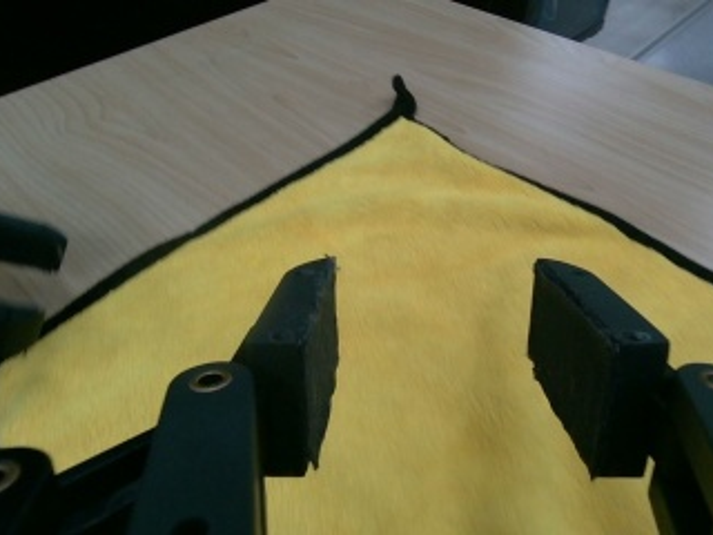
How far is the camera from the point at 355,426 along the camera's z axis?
0.203 meters

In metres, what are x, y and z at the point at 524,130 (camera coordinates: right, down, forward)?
(0.121, -0.098, 0.338)

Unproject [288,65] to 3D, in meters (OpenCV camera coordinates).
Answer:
(-0.057, -0.174, 0.422)

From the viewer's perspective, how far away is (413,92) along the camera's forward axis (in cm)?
38.2

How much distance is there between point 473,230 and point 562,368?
198 mm

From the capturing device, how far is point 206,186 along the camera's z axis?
31.7 cm

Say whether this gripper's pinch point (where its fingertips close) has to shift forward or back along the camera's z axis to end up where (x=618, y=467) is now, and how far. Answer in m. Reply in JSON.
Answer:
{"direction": "back", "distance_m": 0.040}

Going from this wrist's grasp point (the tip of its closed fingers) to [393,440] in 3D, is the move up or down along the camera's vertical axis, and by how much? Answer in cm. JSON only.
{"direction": "down", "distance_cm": 6.4}

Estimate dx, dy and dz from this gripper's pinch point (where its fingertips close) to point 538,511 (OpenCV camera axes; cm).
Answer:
(5.0, 8.5, 6.4)

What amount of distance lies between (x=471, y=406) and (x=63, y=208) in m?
0.270

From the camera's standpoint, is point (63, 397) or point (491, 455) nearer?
point (491, 455)

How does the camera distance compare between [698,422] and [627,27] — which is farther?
[627,27]

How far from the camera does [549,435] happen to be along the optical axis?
0.194 metres

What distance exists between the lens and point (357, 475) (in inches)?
7.48

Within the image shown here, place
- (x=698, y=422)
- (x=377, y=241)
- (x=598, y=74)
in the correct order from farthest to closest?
(x=598, y=74)
(x=377, y=241)
(x=698, y=422)

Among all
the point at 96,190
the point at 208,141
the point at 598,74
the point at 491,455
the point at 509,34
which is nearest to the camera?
the point at 491,455

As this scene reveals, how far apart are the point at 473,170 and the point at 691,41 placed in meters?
2.023

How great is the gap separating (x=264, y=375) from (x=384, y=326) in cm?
16.6

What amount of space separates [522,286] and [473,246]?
0.037 m

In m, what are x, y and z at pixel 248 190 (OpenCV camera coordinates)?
(-0.067, -0.049, 0.312)

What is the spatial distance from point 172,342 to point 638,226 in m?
0.260

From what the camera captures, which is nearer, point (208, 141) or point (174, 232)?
point (174, 232)

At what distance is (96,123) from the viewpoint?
0.376 meters

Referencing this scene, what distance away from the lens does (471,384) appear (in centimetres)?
21.2

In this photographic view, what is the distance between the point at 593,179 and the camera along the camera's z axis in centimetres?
29.8

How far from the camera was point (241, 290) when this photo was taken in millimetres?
257

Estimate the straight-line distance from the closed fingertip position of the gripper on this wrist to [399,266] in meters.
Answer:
0.150
